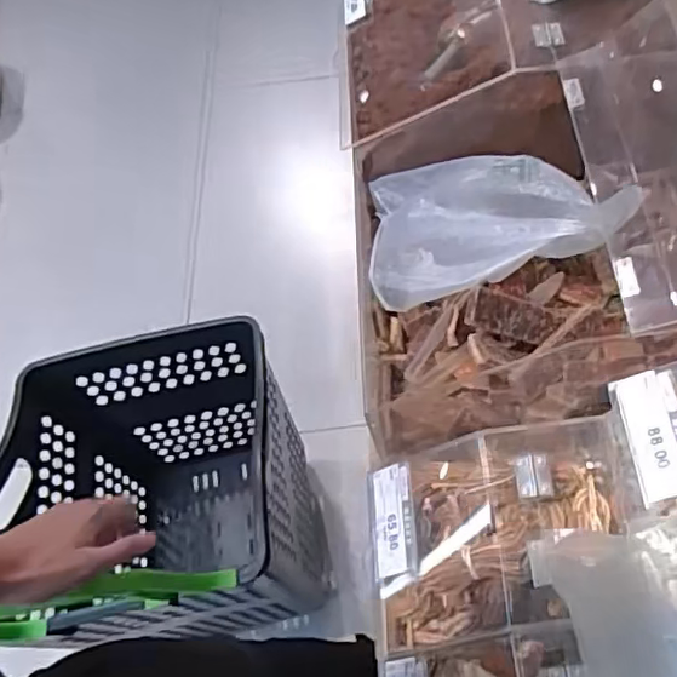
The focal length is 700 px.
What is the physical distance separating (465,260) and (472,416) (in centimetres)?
15.5

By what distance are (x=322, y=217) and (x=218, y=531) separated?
119.8 centimetres

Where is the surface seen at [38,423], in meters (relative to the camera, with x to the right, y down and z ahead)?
(-0.436, 0.128, 1.136)

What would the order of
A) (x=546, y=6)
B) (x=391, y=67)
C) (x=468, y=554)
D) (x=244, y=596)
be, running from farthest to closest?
(x=244, y=596), (x=391, y=67), (x=546, y=6), (x=468, y=554)

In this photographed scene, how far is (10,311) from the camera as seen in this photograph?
2.031 m

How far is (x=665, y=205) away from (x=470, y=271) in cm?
28.1

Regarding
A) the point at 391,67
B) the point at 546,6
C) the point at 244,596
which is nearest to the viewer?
the point at 546,6

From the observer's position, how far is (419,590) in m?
0.599

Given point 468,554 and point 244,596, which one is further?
point 244,596

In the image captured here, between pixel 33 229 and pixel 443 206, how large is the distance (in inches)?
66.88

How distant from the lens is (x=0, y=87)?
221.5 cm

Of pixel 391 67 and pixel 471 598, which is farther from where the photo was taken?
pixel 391 67

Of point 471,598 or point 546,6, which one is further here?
point 546,6

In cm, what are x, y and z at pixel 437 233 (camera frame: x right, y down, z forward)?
(10.8, -10.8, 70.3)

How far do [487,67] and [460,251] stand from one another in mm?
211

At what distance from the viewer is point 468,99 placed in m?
0.735

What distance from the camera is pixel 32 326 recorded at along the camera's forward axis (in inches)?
80.71

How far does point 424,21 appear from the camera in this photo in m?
0.883

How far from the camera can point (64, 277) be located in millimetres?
2161

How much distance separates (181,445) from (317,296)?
0.997m

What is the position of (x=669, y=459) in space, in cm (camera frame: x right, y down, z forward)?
(24.7, 8.9, 48.0)

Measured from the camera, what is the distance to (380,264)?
71.5 cm

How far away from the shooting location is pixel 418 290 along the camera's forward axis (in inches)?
27.26
